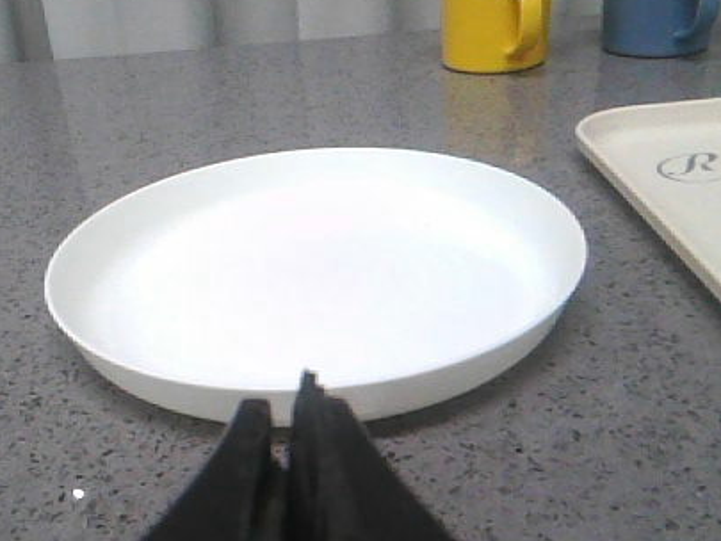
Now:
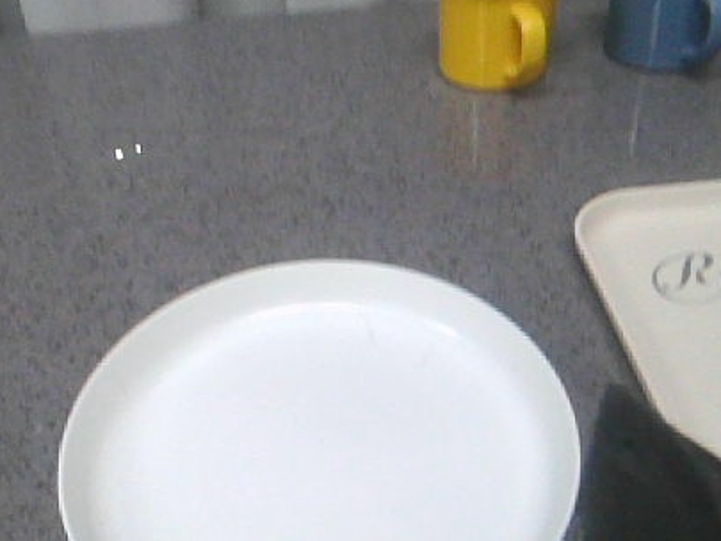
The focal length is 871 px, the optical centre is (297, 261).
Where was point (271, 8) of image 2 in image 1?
[284, 38]
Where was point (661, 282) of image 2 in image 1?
[666, 171]
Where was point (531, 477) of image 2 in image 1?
[538, 289]
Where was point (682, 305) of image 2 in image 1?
[688, 183]
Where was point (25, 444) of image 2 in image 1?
[14, 293]
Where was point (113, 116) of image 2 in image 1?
[127, 99]
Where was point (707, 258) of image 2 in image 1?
[712, 156]
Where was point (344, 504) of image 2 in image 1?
[341, 319]
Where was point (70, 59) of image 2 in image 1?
[90, 71]
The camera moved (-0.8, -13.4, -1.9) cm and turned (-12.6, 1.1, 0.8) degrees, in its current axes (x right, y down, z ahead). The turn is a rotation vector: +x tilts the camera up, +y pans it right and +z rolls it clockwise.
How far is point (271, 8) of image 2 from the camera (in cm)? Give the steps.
In image 1: (284, 38)
Lens distortion: small
Without the rotation = (284, 38) rotated by (12.6, -1.1, -0.8) degrees = (261, -182)
Parallax in y = -182 − 8 = -190 px
Pixels from centre = -182 − 261 = -443 px
Depth = (focal length × move down − pixels from centre × move ahead) ÷ parallax = (871 × (-13.4) − (-443) × (-1.9)) ÷ (-190) = (-11671.4 − 841.7) ÷ (-190) = -12513.1 ÷ (-190) = 65.9 cm
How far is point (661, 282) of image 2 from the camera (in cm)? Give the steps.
In image 1: (666, 171)
Lens distortion: small
Without the rotation = (666, 171) rotated by (12.6, -1.1, -0.8) degrees = (661, -34)
Parallax in y = -34 − 282 = -316 px
Pixels from centre = -34 − 261 = -295 px
Depth = (focal length × move down − pixels from centre × move ahead) ÷ parallax = (871 × (-13.4) − (-295) × (-1.9)) ÷ (-316) = (-11671.4 − 560.5) ÷ (-316) = -12231.9 ÷ (-316) = 38.7 cm
